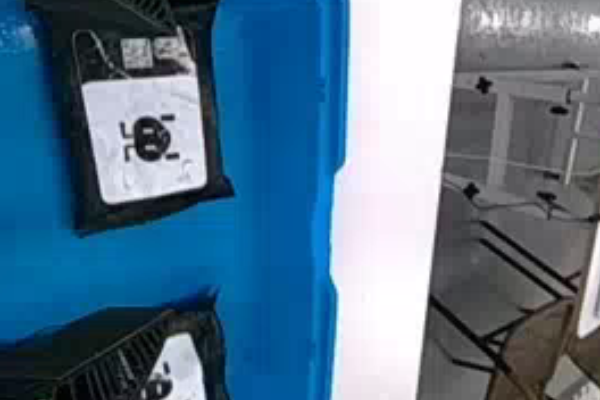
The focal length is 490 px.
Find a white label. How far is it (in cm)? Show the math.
Location: (146, 130)
Edges: (139, 77), (152, 197)
Apparent size = sqrt((152 - 139)^2 + (197 - 77)^2) = 121 px
Real size ≈ 6.6 cm
Depth = focal length * real size / apparent size = 490 * 6.6 / 121 = 26.7 cm
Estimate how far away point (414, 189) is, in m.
0.47
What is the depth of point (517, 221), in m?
2.13
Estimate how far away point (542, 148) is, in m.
2.11
